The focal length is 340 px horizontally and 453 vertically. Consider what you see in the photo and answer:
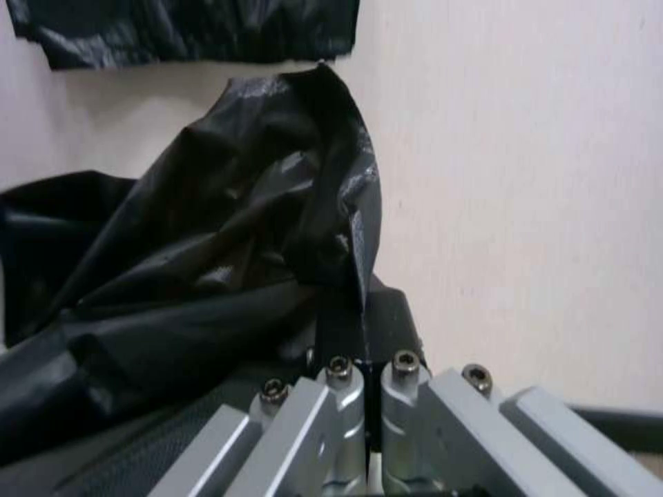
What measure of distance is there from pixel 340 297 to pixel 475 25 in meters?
0.279

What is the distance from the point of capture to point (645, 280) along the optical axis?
385mm

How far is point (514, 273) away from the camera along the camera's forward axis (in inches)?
15.54

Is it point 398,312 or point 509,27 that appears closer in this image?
point 398,312

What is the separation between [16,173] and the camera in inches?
15.39

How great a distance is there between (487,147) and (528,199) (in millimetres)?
68

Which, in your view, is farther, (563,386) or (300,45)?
(563,386)

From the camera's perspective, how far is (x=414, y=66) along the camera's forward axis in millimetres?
323

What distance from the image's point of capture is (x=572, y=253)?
38.0 cm

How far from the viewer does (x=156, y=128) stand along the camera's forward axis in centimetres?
36.3

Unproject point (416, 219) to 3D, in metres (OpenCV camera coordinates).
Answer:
(0.094, -0.026, 0.380)

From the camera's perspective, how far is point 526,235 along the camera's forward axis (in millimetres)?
376

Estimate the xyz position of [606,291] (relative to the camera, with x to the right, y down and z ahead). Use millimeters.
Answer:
(324, 37, 394)

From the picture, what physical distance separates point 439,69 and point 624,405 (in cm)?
43.5

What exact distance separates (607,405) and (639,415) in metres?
0.046

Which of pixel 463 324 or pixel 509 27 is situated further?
pixel 463 324

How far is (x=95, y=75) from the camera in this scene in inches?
13.67

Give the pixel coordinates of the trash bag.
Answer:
(207,276)
